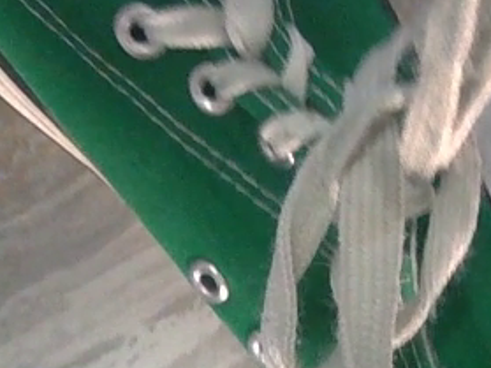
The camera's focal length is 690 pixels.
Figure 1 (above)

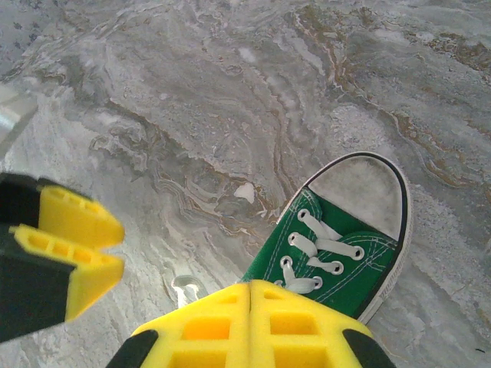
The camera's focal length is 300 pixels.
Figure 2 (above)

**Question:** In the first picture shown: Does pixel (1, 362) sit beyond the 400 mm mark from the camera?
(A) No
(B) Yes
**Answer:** (A) No

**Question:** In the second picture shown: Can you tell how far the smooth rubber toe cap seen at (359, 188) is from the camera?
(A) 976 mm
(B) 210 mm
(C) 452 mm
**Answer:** (B) 210 mm

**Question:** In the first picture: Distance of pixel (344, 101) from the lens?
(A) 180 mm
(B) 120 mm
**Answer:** (B) 120 mm

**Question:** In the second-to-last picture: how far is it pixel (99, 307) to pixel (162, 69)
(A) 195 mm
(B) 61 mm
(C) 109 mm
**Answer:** (B) 61 mm

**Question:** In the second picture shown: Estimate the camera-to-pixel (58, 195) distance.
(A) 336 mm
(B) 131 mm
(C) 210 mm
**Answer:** (C) 210 mm

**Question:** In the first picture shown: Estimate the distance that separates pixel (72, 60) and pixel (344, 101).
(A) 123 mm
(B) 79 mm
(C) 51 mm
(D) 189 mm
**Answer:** (C) 51 mm

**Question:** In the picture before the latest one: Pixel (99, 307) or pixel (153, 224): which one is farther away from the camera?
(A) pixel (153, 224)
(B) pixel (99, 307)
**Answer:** (B) pixel (99, 307)

